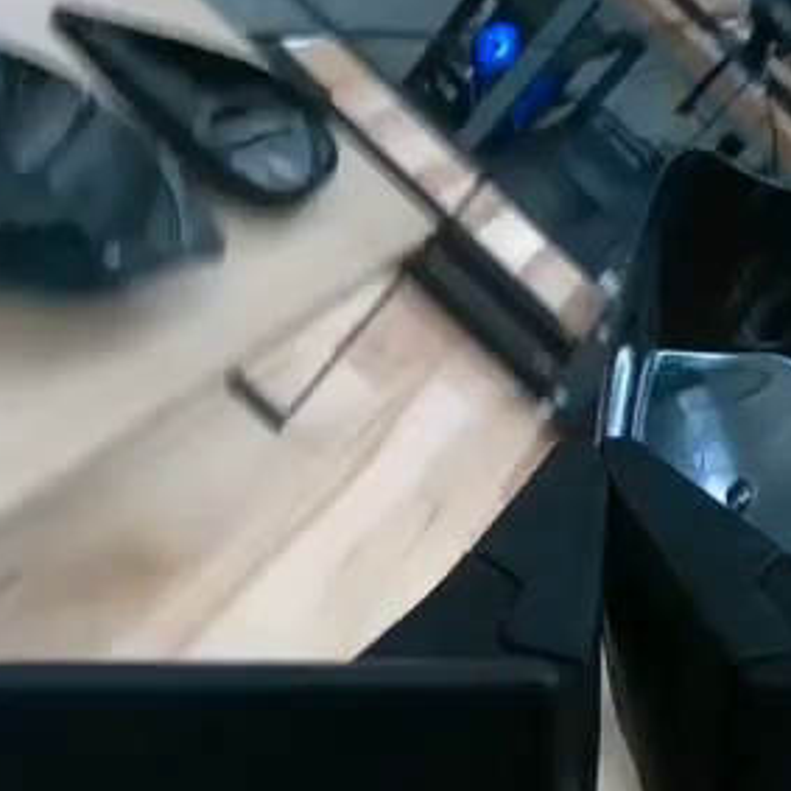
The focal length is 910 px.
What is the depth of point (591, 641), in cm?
6.2
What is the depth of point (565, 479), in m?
0.092
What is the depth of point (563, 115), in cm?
284.0
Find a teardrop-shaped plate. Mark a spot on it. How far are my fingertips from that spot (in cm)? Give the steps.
Where the fingertips would meet: at (604, 486), depth ~ 11.0 cm
Teardrop-shaped plate: at (244, 127), depth ~ 30.9 cm
Ahead = object depth - fingertip depth = 30.9 - 11.0 = 19.9 cm
Right of the fingertips ~ -10.4 cm
Down from the fingertips ~ -8.8 cm
Total distance = sqrt(ahead**2 + right**2 + down**2) = sqrt(19.9**2 + (-10.4)**2 + (-8.8)**2) = 24.1 cm
